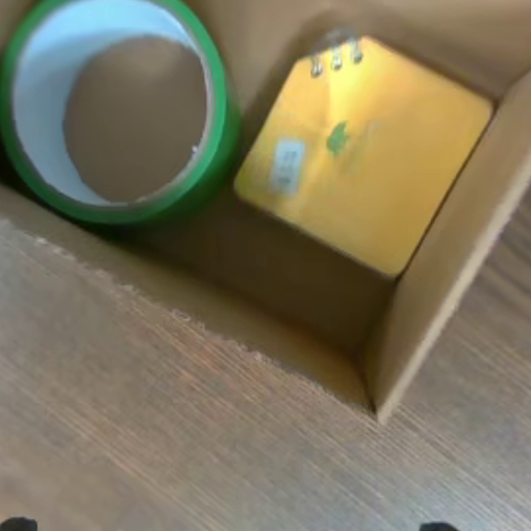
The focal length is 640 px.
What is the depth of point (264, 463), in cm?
30.3
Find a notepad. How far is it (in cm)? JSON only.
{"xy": [374, 128], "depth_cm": 25.9}
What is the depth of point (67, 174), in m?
0.279
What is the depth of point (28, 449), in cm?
31.9
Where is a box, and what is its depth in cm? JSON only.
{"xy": [514, 24], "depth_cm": 20.6}
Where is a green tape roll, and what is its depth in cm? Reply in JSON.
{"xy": [107, 10], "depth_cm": 25.3}
